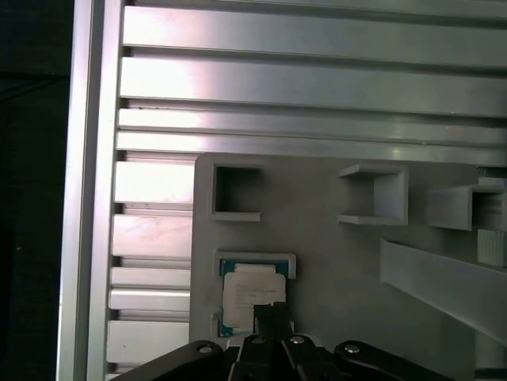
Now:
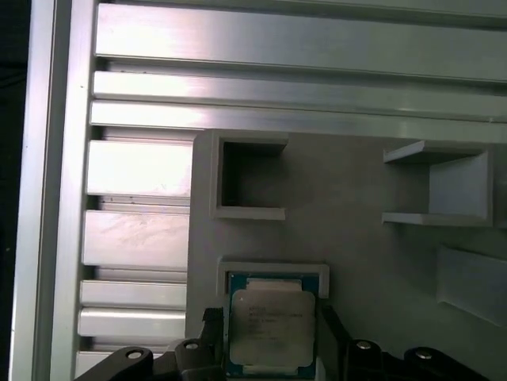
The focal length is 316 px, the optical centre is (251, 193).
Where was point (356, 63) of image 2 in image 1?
[318, 101]
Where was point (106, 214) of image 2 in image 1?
[129, 217]
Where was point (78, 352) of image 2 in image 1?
[109, 321]
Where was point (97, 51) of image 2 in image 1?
[121, 93]
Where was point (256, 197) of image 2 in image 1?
[242, 203]
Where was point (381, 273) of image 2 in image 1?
[337, 260]
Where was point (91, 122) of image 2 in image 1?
[117, 148]
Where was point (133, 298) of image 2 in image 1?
[150, 281]
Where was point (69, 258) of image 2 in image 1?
[101, 250]
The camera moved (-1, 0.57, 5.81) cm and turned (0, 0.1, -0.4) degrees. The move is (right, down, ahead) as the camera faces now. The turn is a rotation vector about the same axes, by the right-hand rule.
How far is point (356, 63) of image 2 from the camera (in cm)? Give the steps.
In image 1: (318, 101)
Lens distortion: small
Corrected for the turn = (318, 101) rotated by (0, -0.1, 0.4) degrees = (318, 102)
Shift in y = 102 - 63 = 39 px
Pixels from centre = 102 - 193 = -91 px
Depth = (focal length · move down - pixels from centre · move ahead) / shift = (316 · 0.57 - (-91) · 5.81) / 39 = (180.12 - (-528.71)) / 39 = 708.83 / 39 = 18.2 cm
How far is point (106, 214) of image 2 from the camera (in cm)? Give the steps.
In image 1: (129, 217)
Lens distortion: small
Corrected for the turn = (129, 217) rotated by (0, -0.1, 0.4) degrees = (128, 216)
Shift in x = 128 - 106 = 22 px
Pixels from centre = 128 - 251 = -123 px
Depth = (focal length · move right - pixels from centre · move ahead) / shift = (316 · (-1) - (-123) · 5.81) / 22 = (-316 - (-714.63)) / 22 = 398.63 / 22 = 18.1 cm
